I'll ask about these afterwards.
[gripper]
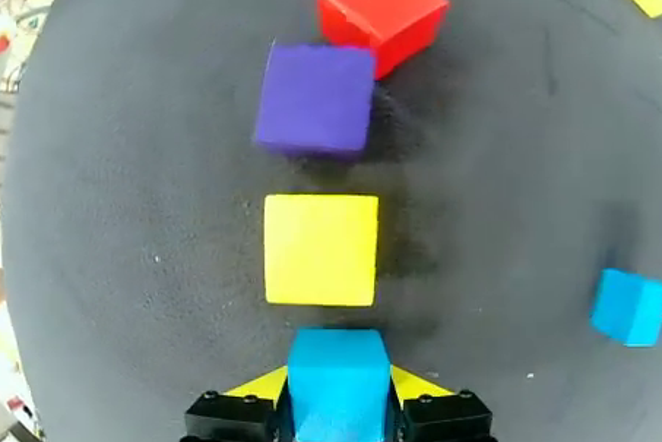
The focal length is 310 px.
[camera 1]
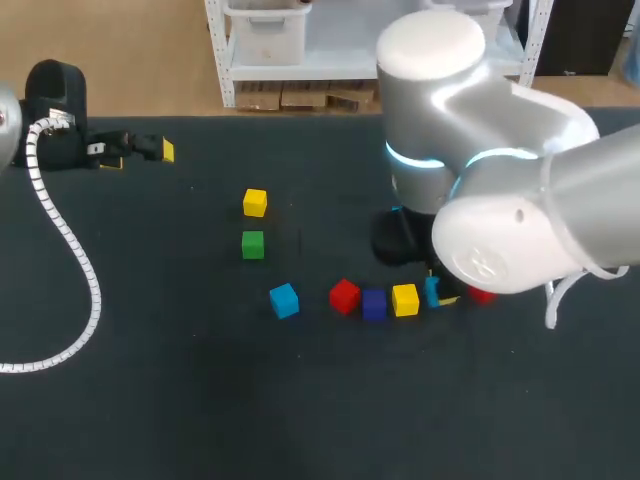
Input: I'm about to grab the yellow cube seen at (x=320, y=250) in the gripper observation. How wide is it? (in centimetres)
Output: 3.0
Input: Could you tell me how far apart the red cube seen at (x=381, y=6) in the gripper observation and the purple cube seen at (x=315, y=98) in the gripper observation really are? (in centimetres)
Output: 3.7
